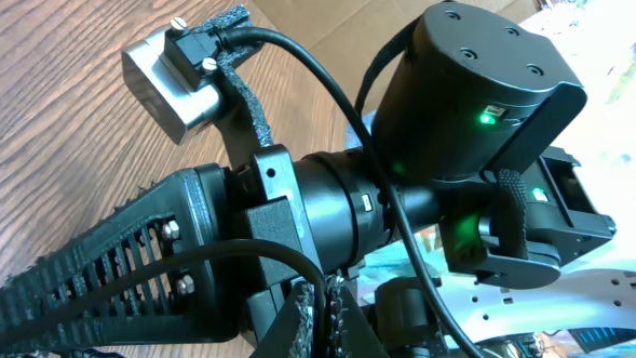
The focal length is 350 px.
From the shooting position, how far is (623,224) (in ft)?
0.66

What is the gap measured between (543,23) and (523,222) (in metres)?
0.74

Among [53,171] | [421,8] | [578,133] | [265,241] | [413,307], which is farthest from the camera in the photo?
[578,133]

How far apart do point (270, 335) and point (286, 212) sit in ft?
0.20

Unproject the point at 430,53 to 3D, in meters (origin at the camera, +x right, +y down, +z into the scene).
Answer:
(0.040, -0.044, 0.122)

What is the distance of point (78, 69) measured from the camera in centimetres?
34.2

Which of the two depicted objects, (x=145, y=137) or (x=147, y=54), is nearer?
(x=147, y=54)

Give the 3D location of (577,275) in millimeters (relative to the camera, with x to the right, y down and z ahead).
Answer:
(242, 90, 319)

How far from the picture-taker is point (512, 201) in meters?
0.16

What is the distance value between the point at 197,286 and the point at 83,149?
25.7 cm

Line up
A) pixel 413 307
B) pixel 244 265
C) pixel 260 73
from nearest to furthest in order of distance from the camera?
1. pixel 244 265
2. pixel 413 307
3. pixel 260 73

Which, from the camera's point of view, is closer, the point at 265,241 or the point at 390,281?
the point at 265,241

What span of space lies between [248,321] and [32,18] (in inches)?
14.60

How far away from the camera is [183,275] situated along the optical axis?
13.0 cm

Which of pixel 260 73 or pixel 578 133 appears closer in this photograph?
pixel 260 73

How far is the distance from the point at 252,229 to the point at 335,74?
0.73 m

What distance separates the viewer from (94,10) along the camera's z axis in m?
0.39

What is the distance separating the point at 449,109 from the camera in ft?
0.42

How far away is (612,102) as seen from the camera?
811 millimetres

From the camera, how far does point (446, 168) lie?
0.15 meters

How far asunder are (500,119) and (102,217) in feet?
1.03

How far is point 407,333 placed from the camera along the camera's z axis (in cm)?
34.6

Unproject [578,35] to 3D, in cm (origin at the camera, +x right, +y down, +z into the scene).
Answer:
(54.8, -30.2, 71.3)
